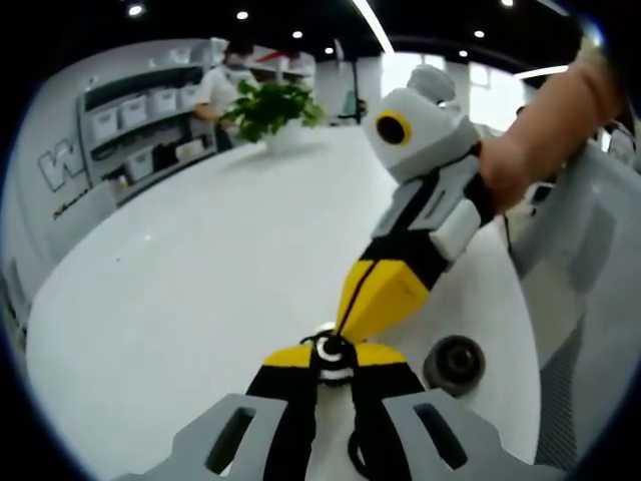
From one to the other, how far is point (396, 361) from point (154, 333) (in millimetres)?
213

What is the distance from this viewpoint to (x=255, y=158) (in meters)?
0.712

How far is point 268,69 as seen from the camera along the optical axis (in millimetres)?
2209

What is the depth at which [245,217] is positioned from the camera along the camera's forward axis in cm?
31.5

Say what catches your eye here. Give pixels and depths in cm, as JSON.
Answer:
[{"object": "metal wheel", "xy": [331, 352], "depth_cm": 11.8}]

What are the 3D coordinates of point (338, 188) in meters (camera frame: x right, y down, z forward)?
(0.018, -0.105, 0.378)

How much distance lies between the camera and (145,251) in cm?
26.8

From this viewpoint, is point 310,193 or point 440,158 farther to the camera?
point 310,193

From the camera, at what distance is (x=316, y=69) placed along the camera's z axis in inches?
147.09

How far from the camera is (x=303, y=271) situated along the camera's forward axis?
0.683 feet

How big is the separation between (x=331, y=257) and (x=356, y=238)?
42mm

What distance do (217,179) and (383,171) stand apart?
45.8 centimetres

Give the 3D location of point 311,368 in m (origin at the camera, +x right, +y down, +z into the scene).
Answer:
(-0.007, 0.052, 0.081)

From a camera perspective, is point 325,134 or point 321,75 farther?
point 321,75

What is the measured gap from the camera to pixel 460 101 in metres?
3.193

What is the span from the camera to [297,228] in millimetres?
274

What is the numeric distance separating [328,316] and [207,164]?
964 mm
